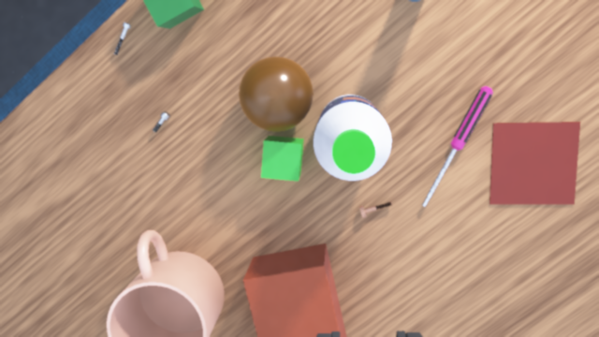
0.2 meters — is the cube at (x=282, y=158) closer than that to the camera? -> No.
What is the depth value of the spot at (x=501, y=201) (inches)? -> 21.2 inches.
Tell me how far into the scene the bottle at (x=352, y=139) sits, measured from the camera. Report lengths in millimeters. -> 385 millimeters.
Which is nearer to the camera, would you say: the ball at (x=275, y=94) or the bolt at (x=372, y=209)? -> The ball.
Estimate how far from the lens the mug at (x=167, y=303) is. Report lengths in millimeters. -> 582 millimeters.
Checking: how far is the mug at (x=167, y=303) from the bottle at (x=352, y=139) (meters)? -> 0.308 meters.
